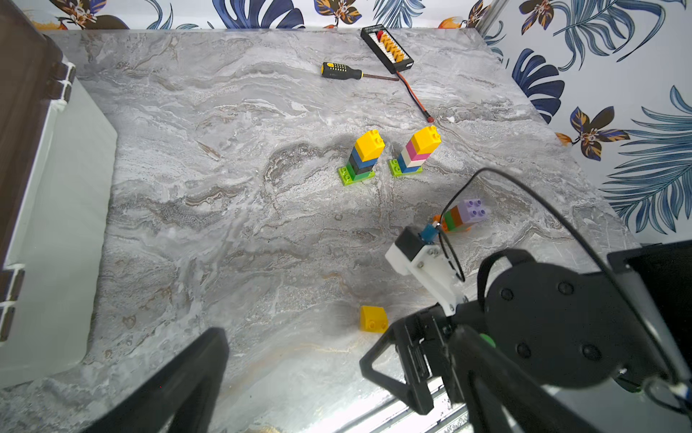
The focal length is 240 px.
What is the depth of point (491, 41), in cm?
79.9
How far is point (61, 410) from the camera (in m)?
0.256
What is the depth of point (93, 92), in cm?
41.0
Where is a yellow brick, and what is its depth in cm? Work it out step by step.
Position in the image: (371, 143)
Opposite edges: (357, 152), (382, 139)
Apparent size = sqrt((382 - 357)**2 + (152 - 139)**2) = 28 px
True size ~ 4.2 cm
Distance = focal length * true size / apparent size = 240 * 4.2 / 28 = 36.0 cm
